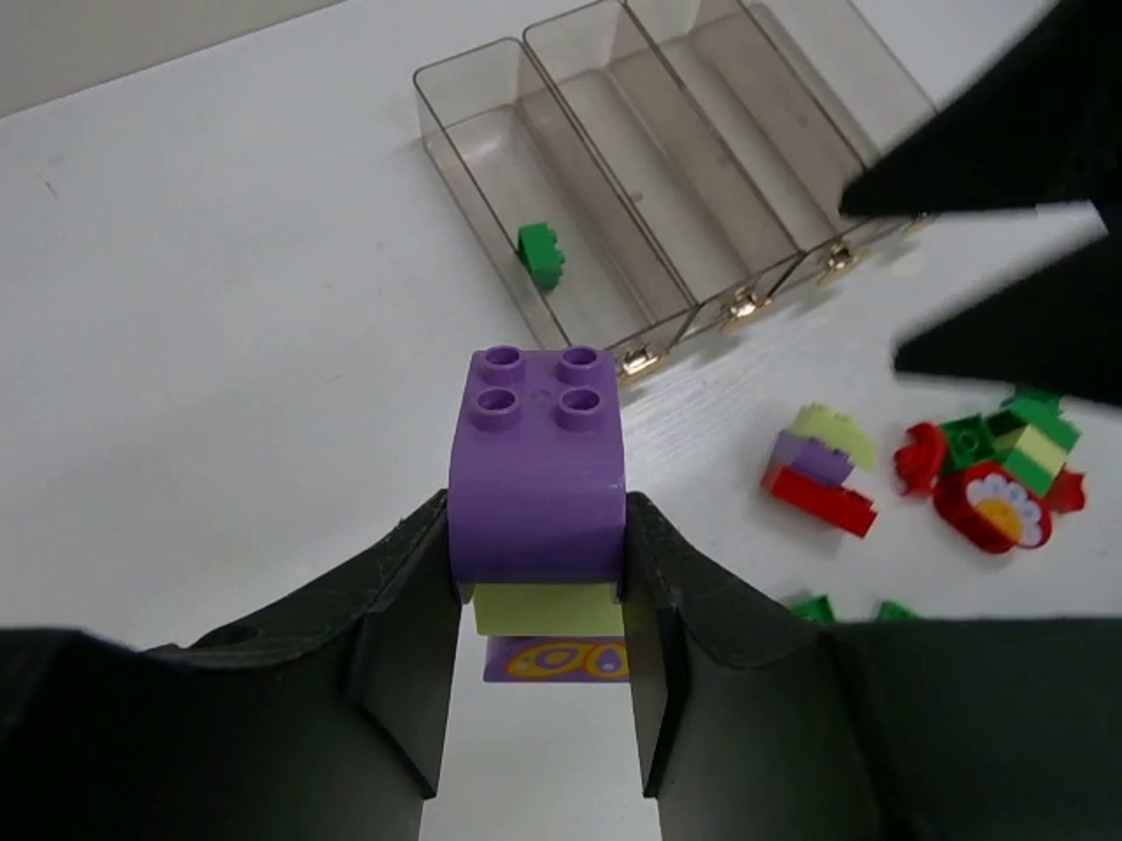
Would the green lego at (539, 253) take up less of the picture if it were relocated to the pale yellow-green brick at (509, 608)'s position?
no
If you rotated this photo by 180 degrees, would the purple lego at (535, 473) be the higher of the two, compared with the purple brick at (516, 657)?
no
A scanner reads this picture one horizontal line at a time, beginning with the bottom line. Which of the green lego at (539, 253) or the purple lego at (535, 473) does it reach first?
the purple lego
